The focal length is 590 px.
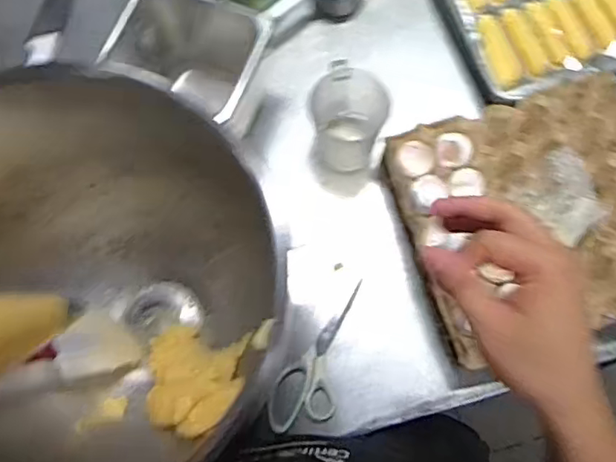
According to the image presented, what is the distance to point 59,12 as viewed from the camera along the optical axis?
84.3cm

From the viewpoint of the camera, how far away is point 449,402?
2.234 ft

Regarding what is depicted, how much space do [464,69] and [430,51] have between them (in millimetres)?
54

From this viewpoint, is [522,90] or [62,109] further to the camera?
[522,90]

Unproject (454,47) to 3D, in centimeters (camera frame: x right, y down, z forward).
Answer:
(20.4, -25.6, 82.0)

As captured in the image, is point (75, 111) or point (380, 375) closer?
point (75, 111)

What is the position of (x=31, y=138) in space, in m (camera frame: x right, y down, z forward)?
(-0.267, -0.089, 0.576)

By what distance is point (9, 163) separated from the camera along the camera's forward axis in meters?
0.579

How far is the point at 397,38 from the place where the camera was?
0.836 m

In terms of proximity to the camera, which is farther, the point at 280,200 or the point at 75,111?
the point at 280,200

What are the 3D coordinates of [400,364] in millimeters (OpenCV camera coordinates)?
(111, 159, 700)

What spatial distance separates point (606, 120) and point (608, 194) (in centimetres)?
9.8

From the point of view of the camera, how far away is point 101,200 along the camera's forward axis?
67.0 cm

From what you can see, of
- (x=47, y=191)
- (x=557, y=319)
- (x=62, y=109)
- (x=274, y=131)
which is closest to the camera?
(x=557, y=319)

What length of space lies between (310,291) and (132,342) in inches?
8.65

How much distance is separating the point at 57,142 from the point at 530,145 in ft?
1.709

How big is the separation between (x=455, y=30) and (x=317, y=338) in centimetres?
45.9

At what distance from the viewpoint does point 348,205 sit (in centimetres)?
76.7

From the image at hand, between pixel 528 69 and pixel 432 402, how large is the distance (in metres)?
0.442

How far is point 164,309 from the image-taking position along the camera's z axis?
71.6 cm

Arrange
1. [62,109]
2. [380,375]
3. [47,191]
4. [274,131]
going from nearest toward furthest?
[62,109]
[47,191]
[380,375]
[274,131]

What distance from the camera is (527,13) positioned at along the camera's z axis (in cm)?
78.4

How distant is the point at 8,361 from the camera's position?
1.337 ft
